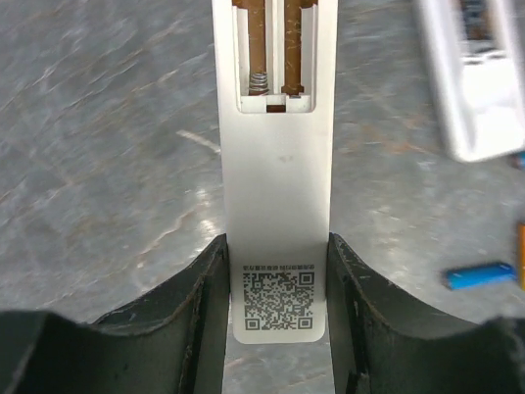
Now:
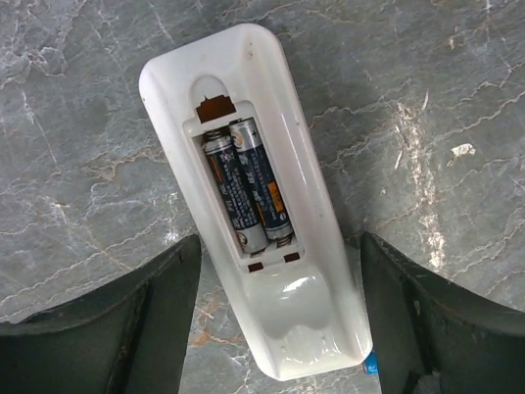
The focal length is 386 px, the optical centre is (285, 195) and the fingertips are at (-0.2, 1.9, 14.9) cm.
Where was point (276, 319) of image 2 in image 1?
[481, 101]
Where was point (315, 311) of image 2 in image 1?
[509, 94]
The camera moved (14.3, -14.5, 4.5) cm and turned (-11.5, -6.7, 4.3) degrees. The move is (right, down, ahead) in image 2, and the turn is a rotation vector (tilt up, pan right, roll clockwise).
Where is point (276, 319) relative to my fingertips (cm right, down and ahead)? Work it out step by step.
Match in image 1: (481, 101)
Lens distortion: small
With the camera's turn undone = (481, 101) rotated by (11.5, 6.7, -4.3) degrees = (549, -16)
Disparity in y = -16 − 319 = -335 px
Pixels from centre = -16 − 195 = -211 px
Depth = (focal length × move down − pixels from centre × move ahead) ÷ disparity = (386 × (-14.5) − (-211) × 4.5) ÷ (-335) = (-5597 − (-949.5)) ÷ (-335) = -4647.5 ÷ (-335) = 13.9 cm
Right of the camera = (x − centre x) × depth ÷ focal length = (276 − 285) × 13.9 ÷ 386 = -0.3 cm
Down from the camera = (y − centre y) × depth ÷ focal length = (319 − 195) × 13.9 ÷ 386 = 4.5 cm
Offset = (right, down, depth) − fingertips = (-0.3, 4.5, 13.9) − (-0.2, 1.9, 14.9) = (-0.1, 2.6, -1.0) cm
Between the fingers? maybe
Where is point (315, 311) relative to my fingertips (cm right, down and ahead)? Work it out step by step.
Match in image 1: (509, 94)
Lens distortion: small
With the camera's turn undone = (509, 94) rotated by (11.5, 6.7, -4.3) degrees = (585, -30)
Disparity in y = -30 − 311 = -341 px
Pixels from centre = -30 − 195 = -225 px
Depth = (focal length × move down − pixels from centre × move ahead) ÷ disparity = (386 × (-14.5) − (-225) × 4.5) ÷ (-341) = (-5597 − (-1012.5)) ÷ (-341) = -4584.5 ÷ (-341) = 13.4 cm
Right of the camera = (x − centre x) × depth ÷ focal length = (315 − 285) × 13.4 ÷ 386 = 1.0 cm
Down from the camera = (y − centre y) × depth ÷ focal length = (311 − 195) × 13.4 ÷ 386 = 4.0 cm
Offset = (right, down, depth) − fingertips = (1.0, 4.0, 13.4) − (-0.2, 1.9, 14.9) = (1.2, 2.1, -1.5) cm
Between the fingers? maybe
